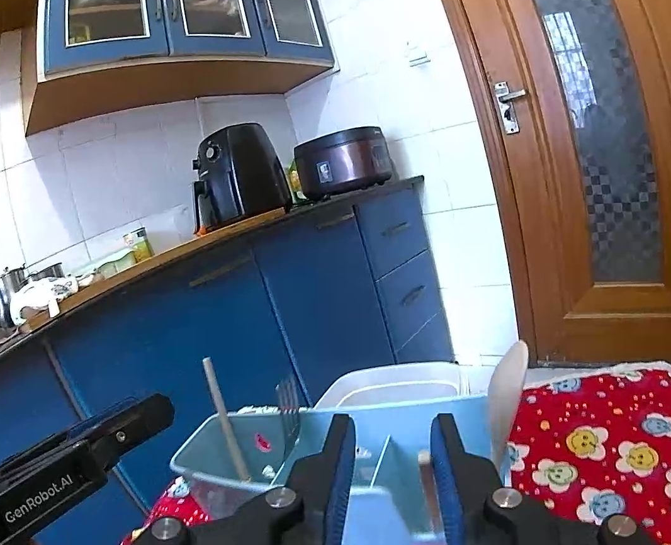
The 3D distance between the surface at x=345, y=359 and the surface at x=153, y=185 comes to 0.83m.
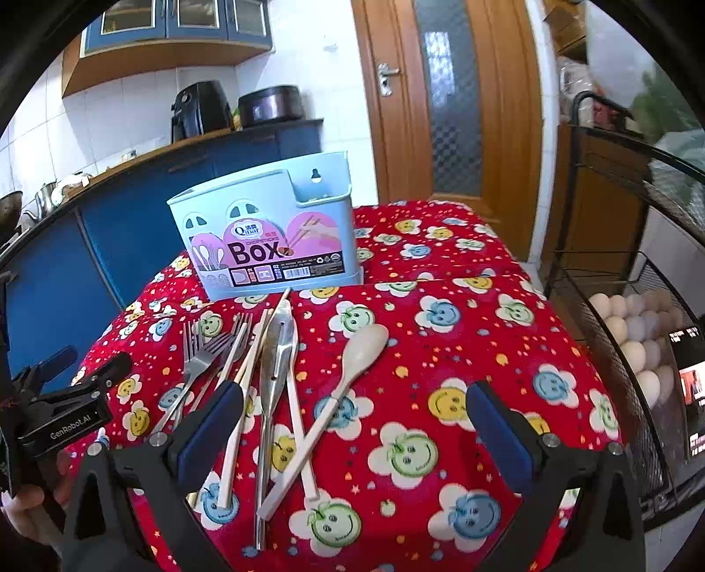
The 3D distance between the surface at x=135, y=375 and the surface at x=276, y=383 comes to 0.18m.
